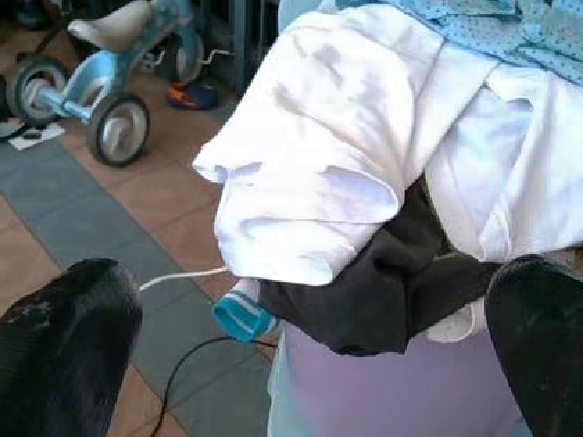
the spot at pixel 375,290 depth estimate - 11 in
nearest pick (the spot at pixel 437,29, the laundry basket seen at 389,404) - the spot at pixel 437,29
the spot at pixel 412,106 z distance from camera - 14 in
